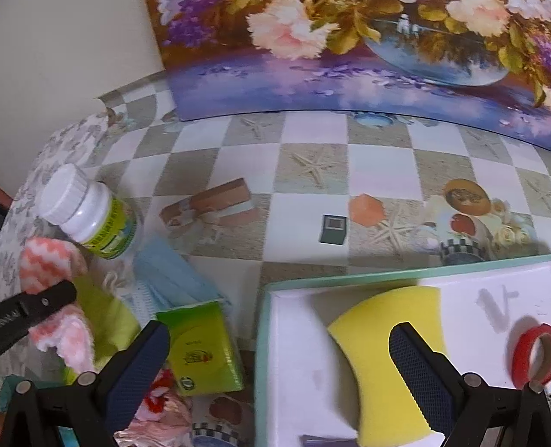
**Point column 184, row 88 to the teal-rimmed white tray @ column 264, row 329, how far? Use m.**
0.280 metres

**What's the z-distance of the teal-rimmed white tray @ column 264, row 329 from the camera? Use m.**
0.156 metres

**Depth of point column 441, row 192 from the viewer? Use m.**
0.202 metres

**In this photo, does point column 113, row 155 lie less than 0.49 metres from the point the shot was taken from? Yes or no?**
yes

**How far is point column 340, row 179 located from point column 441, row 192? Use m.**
0.094 metres

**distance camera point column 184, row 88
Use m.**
0.275 metres

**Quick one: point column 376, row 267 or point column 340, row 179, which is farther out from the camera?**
point column 340, row 179

